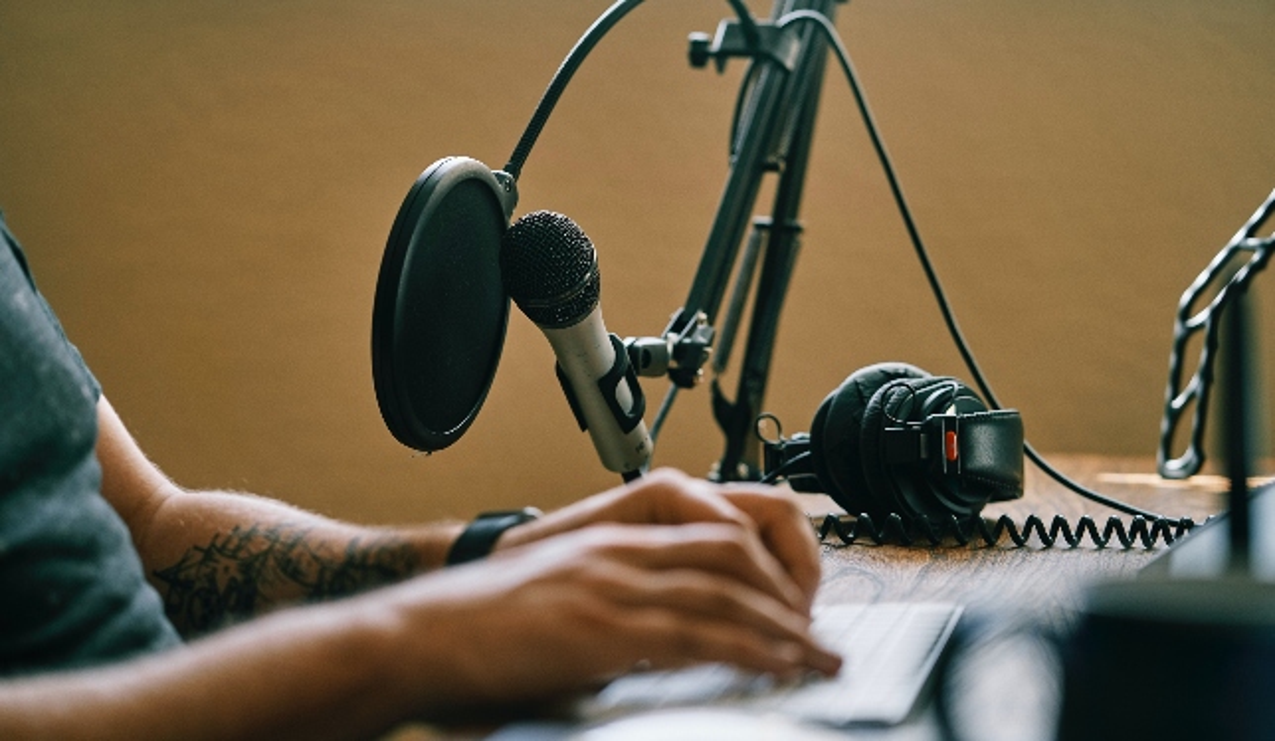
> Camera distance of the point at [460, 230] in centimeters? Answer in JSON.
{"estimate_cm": 102.7}
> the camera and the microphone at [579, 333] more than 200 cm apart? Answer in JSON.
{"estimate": false}
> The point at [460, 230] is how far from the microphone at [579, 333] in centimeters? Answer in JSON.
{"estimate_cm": 10.5}
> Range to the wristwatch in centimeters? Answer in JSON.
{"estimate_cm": 86.9}
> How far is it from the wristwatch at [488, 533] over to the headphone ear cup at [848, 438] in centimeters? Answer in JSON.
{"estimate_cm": 33.0}
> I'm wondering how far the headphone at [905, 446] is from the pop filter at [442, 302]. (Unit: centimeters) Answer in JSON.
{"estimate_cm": 28.4}
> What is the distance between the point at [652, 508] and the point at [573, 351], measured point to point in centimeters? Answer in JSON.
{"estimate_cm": 29.8}
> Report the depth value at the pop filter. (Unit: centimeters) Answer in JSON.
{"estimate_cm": 101.4}
